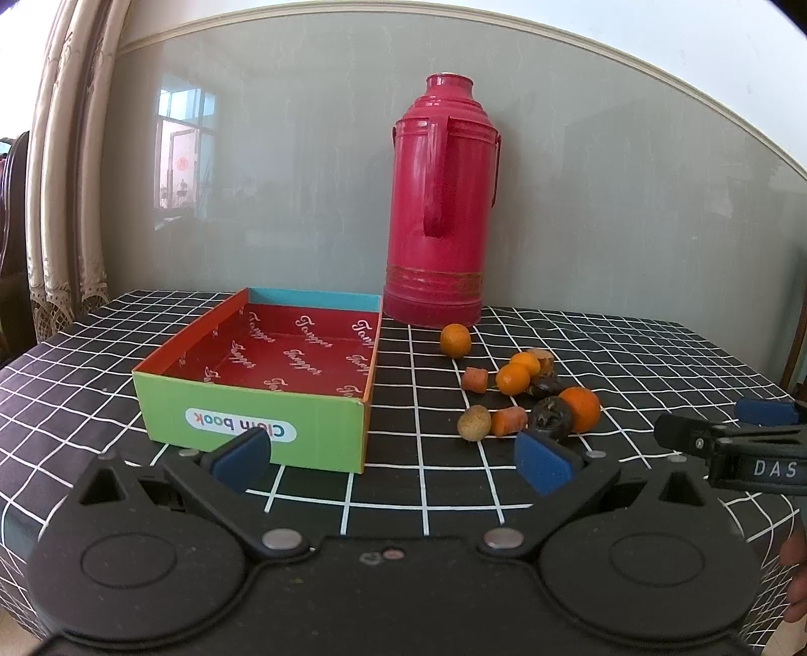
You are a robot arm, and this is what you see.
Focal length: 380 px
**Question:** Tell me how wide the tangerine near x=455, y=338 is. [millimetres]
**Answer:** 34

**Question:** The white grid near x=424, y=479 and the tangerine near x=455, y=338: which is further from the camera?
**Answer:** tangerine

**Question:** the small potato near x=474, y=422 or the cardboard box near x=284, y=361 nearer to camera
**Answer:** small potato

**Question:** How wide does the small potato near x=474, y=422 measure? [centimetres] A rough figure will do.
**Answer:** 3

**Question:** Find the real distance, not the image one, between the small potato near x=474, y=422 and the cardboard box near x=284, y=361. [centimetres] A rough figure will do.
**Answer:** 21

